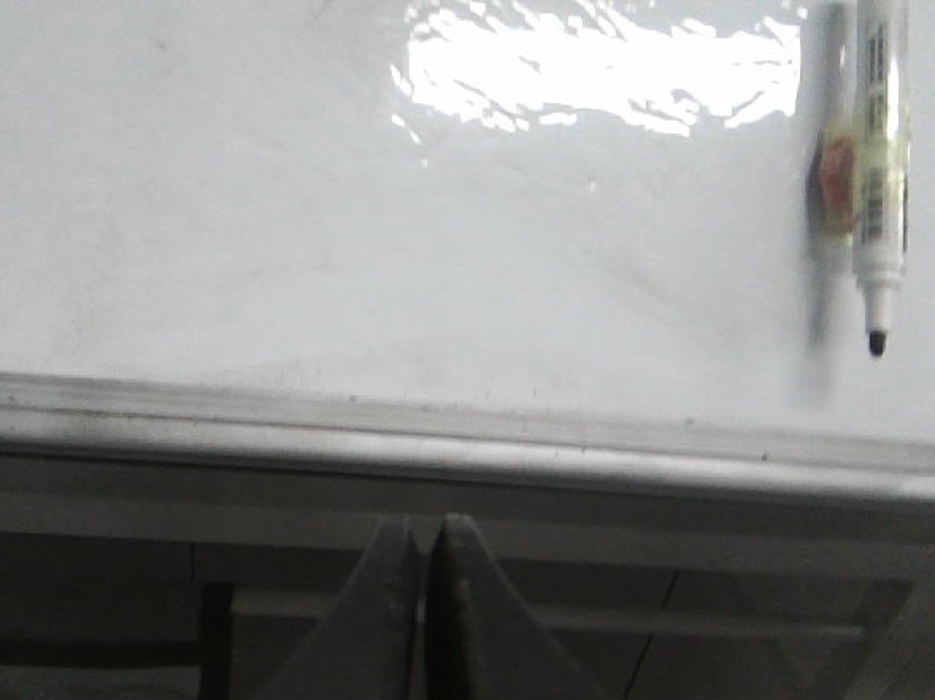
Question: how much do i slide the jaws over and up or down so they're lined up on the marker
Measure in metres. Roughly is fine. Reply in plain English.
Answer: That's 0.15 meters right and 0.05 meters up.

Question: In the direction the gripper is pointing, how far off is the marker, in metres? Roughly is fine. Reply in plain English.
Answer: Something like 0.16 meters.

